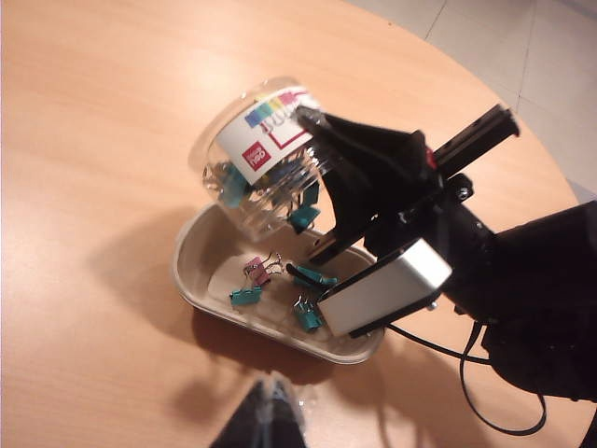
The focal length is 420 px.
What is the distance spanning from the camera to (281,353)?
1.216 feet

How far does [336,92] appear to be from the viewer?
0.607 meters

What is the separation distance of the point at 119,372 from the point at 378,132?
263mm

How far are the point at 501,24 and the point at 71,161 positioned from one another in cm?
299.2

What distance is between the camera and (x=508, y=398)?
0.410m

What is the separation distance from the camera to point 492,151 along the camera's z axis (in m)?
0.633

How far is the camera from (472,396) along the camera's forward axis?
1.312 feet

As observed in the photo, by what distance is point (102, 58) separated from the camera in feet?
1.689

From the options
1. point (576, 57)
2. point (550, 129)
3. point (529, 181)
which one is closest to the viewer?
point (529, 181)

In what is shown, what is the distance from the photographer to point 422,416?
1.230 feet

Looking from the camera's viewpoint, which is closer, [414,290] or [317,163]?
[414,290]

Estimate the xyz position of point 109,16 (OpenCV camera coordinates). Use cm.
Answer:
(-26.0, -27.6, 56.2)

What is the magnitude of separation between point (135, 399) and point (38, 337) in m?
0.089

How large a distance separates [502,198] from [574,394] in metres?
0.338

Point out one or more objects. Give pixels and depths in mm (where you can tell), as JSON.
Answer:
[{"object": "table", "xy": [84, 186], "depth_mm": 411}, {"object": "jar", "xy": [252, 148], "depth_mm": 253}, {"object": "teal clip", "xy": [303, 216]}, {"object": "beige tray", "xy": [187, 281], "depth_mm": 348}]

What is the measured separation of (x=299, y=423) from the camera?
0.342 m

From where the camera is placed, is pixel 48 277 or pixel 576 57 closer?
pixel 48 277

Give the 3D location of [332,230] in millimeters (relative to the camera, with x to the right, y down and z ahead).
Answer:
(19, 4, 302)
